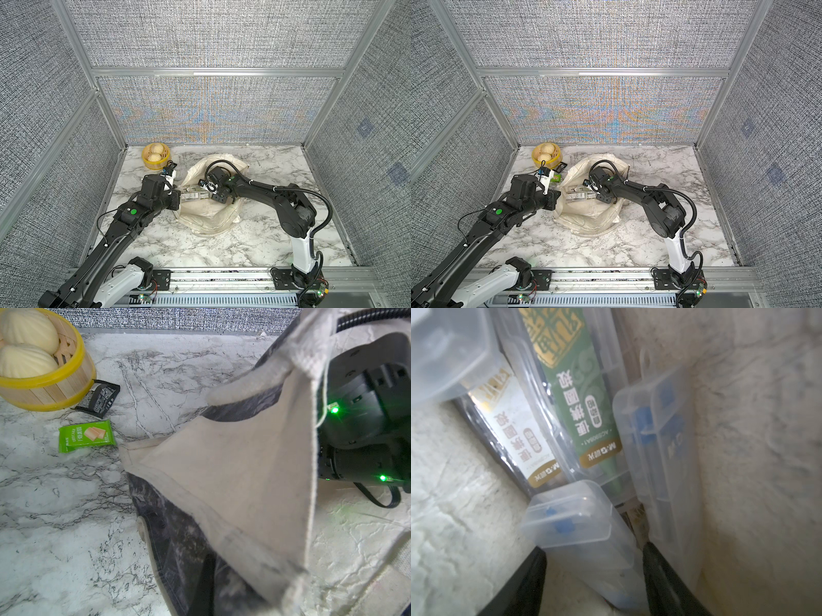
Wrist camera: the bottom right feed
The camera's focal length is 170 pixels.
[INFO] Wrist camera up/down from the gripper axis toward the bag at (420, 480): up
[INFO] lateral correction for the bag at (420, 480): left
